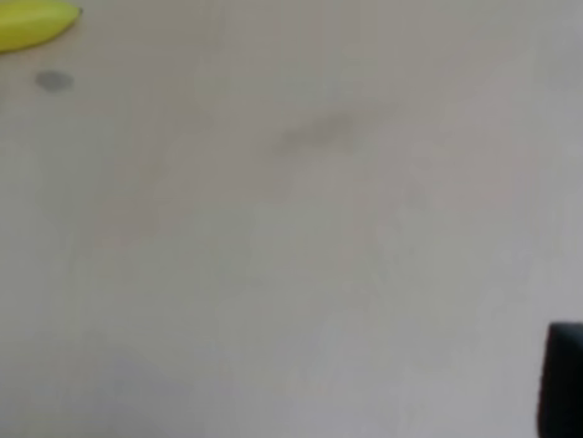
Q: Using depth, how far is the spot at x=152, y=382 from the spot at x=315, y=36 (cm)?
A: Straight-line distance, the spot at x=152, y=382 to the spot at x=315, y=36: 26.7 centimetres.
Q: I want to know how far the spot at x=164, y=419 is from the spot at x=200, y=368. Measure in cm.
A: The direct distance between the spot at x=164, y=419 and the spot at x=200, y=368 works out to 3.1 centimetres.
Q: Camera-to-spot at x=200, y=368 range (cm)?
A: The camera sees the spot at x=200, y=368 at a depth of 38.7 centimetres.
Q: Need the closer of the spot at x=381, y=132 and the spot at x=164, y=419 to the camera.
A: Between the spot at x=164, y=419 and the spot at x=381, y=132, the nearer to the camera turns out to be the spot at x=164, y=419.
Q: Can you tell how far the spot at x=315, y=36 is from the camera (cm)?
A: In this image, the depth of the spot at x=315, y=36 is roughly 52.7 centimetres.
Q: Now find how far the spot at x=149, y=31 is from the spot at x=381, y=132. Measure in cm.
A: A straight line from the spot at x=381, y=132 to the spot at x=149, y=31 would be 17.9 centimetres long.
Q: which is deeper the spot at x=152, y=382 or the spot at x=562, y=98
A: Of the spot at x=152, y=382 and the spot at x=562, y=98, the more distant from the viewpoint is the spot at x=562, y=98.
